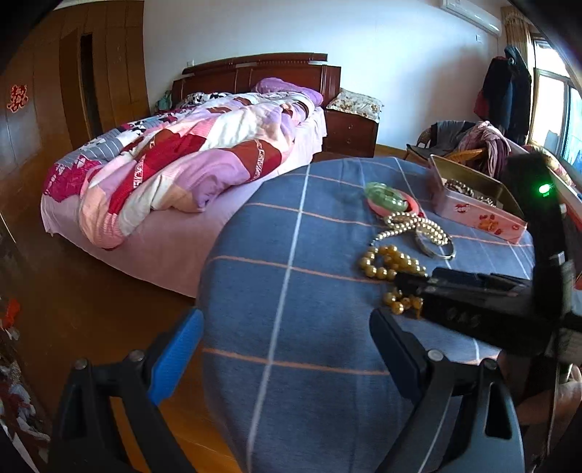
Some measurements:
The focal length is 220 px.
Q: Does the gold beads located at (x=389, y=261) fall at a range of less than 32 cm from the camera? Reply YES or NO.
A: YES
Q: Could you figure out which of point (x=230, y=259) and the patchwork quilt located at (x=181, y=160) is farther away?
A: the patchwork quilt located at (x=181, y=160)
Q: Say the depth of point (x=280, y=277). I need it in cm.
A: 18.6 cm
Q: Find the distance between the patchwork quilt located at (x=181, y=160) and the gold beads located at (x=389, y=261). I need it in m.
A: 0.539 m
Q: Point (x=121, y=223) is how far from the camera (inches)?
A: 20.1 in
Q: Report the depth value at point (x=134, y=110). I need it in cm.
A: 212.7 cm
